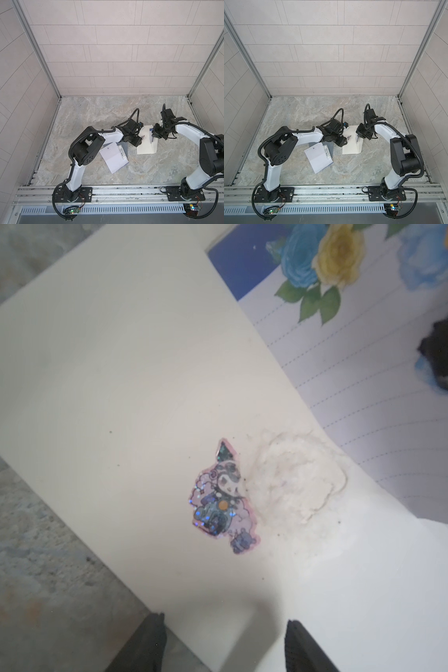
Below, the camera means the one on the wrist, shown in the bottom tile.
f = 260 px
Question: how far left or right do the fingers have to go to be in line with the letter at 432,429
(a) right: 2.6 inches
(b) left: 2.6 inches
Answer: a

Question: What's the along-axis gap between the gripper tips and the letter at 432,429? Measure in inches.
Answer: 0.7 inches

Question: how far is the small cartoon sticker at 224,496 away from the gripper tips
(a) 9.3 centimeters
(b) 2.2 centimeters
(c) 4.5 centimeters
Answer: c

